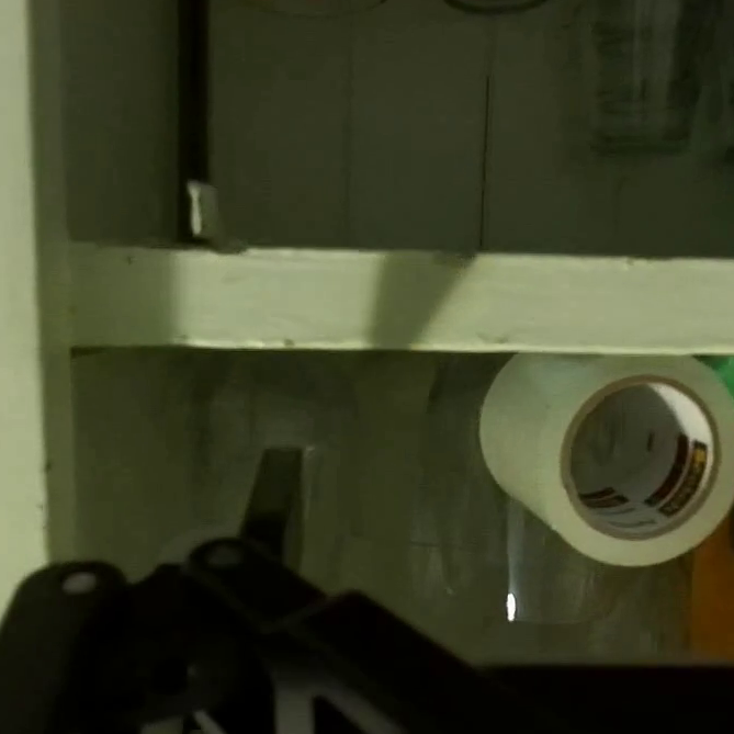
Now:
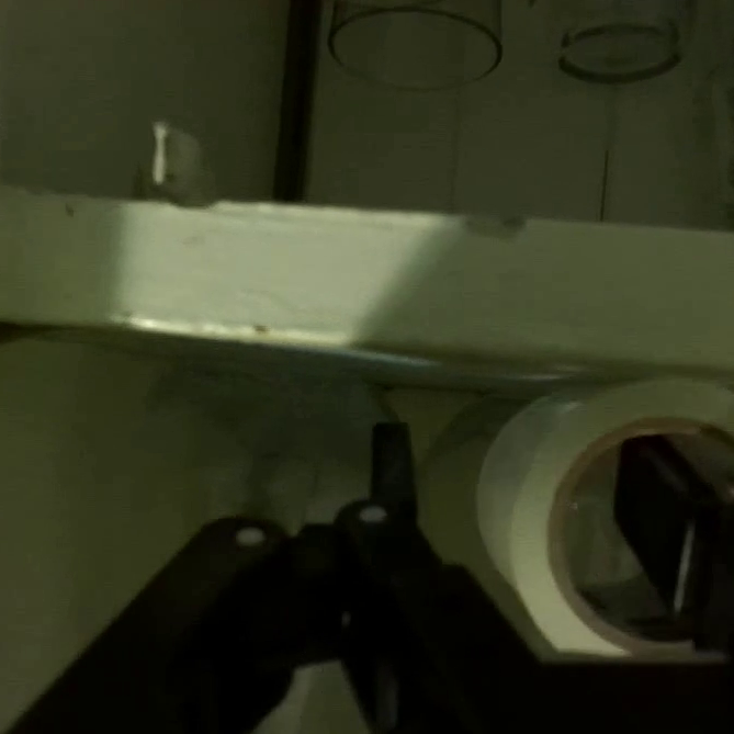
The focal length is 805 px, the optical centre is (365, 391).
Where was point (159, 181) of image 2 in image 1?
[197, 232]
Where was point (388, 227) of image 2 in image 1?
[380, 263]
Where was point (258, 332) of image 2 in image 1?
[287, 345]
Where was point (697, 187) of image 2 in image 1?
[567, 110]
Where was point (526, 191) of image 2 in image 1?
[417, 117]
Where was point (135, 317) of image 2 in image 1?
[190, 339]
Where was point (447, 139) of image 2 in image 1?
[341, 68]
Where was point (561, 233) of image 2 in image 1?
[502, 262]
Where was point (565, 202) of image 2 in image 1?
[453, 127]
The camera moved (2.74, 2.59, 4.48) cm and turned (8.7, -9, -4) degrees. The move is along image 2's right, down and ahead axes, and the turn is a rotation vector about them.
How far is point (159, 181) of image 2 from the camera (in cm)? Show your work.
Same point in image 1: (197, 232)
Lens distortion: small
With the camera's turn undone = (197, 232) rotated by (-8.7, 9, 4) degrees = (335, 352)
Disparity in x = 335 - 159 = 176 px
Pixels from centre = 335 - 365 = -30 px
Depth = (focal length * move right - pixels from centre * move ahead) / disparity = (805 * 2.74 - (-30) * 4.48) / 176 = (2205.7 - (-134.4)) / 176 = 2340.1 / 176 = 13.3 cm
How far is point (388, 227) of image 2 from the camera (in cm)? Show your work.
Same point in image 1: (380, 263)
Lens distortion: small
With the camera's turn undone = (380, 263) rotated by (-8.7, 9, 4) degrees = (512, 391)
Disparity in y = 391 - 227 = 164 px
Pixels from centre = 391 - 391 = 0 px
Depth = (focal length * move down - pixels from centre * move ahead) / disparity = (805 * 2.59 - 0 * 4.48) / 164 = (2084.95 - 0) / 164 = 2084.95 / 164 = 12.7 cm
